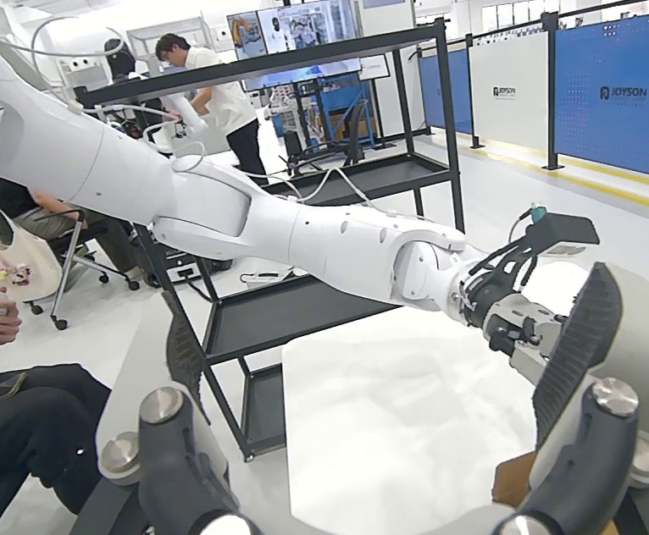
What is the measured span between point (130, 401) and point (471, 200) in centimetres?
223.1

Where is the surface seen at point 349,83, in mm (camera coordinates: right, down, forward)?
(187, -1444, 3192)

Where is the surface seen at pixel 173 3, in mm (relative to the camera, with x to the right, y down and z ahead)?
(-1705, -2942, 4708)

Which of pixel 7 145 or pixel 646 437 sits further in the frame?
pixel 7 145

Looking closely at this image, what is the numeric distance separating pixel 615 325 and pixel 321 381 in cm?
58.0

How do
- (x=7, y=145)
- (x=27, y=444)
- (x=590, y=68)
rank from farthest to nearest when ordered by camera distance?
(x=590, y=68) → (x=27, y=444) → (x=7, y=145)

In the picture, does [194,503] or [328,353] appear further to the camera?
[328,353]

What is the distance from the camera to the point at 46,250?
191.4 centimetres

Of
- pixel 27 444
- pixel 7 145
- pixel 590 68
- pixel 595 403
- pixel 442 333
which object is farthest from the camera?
pixel 590 68

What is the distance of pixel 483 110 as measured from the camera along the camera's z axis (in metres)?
2.71

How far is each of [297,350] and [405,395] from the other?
0.21 metres

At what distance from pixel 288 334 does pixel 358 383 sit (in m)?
0.43

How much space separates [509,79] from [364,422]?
8.529 ft

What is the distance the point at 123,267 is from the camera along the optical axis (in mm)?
2164

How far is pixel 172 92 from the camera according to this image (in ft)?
2.92

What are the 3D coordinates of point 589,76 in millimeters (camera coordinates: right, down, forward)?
(1369, -994, 1875)

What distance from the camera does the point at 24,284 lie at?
6.232 ft

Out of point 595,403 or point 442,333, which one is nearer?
point 595,403

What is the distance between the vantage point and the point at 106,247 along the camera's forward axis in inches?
84.77

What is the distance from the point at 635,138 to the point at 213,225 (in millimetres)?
2081

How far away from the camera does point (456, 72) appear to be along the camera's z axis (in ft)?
9.53

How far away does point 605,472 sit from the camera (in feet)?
0.21

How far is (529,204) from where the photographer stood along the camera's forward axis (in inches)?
74.68
